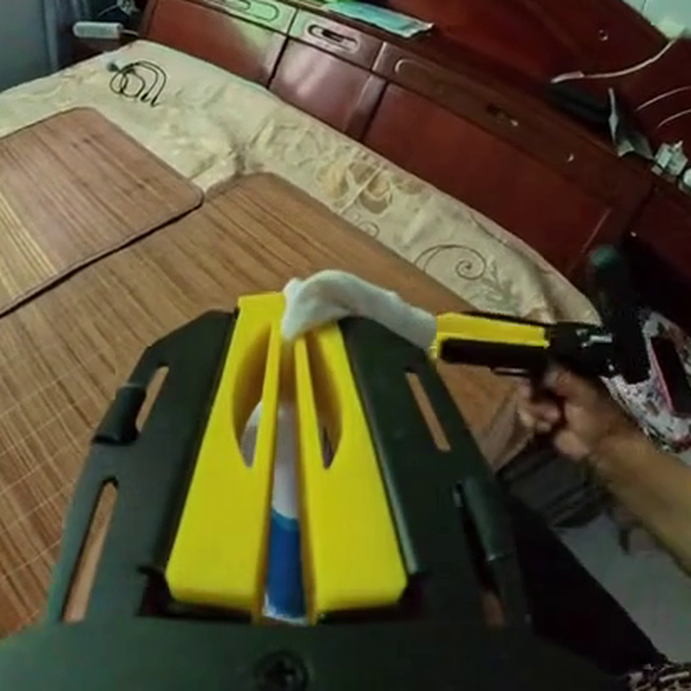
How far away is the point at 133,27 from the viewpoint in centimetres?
244.5

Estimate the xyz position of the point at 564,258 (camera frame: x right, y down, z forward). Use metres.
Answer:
(0.813, -0.304, 1.626)

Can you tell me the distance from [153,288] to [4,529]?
0.799m

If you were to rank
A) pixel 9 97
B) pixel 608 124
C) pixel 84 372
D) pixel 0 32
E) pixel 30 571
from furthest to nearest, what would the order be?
1. pixel 0 32
2. pixel 9 97
3. pixel 608 124
4. pixel 84 372
5. pixel 30 571

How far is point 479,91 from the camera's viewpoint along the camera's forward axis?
5.233 ft

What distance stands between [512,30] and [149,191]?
1598mm

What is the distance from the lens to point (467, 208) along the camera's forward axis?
5.614 feet

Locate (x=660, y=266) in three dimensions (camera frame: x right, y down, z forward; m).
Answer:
(1.169, -0.263, 1.521)

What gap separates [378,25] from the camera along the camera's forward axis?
5.563 feet

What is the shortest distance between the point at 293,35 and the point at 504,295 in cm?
151.0

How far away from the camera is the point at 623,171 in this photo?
4.702 feet

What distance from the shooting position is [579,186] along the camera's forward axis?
5.008 ft

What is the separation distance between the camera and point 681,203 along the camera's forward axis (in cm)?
138.1

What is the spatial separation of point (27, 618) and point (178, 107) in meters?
2.155

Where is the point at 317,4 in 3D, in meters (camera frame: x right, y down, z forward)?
(-0.093, -1.563, 1.812)

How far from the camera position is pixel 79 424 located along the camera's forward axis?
1.026 meters

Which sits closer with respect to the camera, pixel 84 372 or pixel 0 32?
pixel 84 372

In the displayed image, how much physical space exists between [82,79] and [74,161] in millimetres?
890

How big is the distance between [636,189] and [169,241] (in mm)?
1626

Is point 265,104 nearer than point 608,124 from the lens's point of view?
No

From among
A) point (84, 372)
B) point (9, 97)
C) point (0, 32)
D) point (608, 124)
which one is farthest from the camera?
point (0, 32)

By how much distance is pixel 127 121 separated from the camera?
6.190 feet
